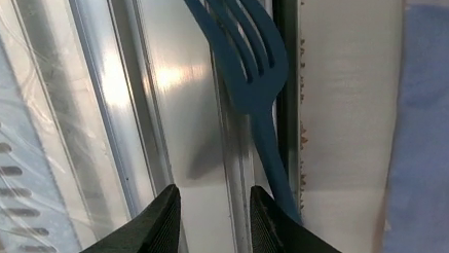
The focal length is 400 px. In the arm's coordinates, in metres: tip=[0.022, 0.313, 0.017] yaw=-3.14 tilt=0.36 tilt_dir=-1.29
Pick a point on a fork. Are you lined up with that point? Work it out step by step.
Fork: pixel (252, 63)
Going straight down, the gripper lands at: (215, 182)
Gap right in the image ≈ 0.012 m
Gap up in the image ≈ 0.051 m
Image right, in the arm's axes = (cos(yaw), sin(yaw)) = (cos(-3.14), sin(-3.14)) = (-1.000, -0.002)
Image up, in the arm's axes = (-sin(yaw), cos(yaw)) = (0.002, -1.000)
Move = gap right × image right + gap up × image up = 0.012 × (-1.000, -0.002) + 0.051 × (0.002, -1.000) = (-0.012, -0.051) m
Target = tip + move = (0.022, 0.313) + (-0.012, -0.051) = (0.010, 0.262) m
Distance to move = √((-0.012)² + (-0.051)²) = 0.052 m
Lined up (within 0.02 m)? 0.052 ≥ 0.02, so no
